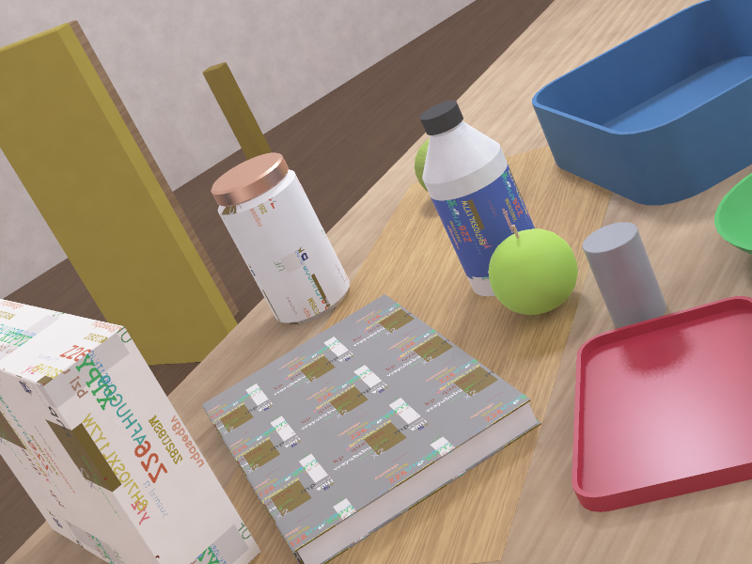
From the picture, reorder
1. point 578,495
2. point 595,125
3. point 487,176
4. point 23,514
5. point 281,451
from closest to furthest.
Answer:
1. point 578,495
2. point 281,451
3. point 487,176
4. point 595,125
5. point 23,514

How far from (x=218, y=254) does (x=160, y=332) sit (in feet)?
2.292

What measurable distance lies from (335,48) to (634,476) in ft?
14.058

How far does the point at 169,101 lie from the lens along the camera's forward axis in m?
4.431

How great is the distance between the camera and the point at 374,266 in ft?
3.417

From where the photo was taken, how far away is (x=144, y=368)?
2.184ft

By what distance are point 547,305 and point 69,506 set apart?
13.97 inches

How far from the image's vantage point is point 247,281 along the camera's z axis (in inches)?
129.66

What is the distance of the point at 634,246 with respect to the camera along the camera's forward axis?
0.740m

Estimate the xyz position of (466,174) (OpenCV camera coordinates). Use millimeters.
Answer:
(66, -79, 844)

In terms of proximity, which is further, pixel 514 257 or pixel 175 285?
pixel 175 285

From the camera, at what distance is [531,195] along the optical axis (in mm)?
1029

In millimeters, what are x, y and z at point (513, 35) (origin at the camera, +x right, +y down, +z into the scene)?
(518, -928, 4335)

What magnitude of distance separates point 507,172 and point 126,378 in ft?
1.130

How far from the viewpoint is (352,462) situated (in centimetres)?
73.2

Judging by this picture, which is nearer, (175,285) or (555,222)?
(555,222)

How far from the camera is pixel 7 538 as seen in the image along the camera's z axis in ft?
8.387
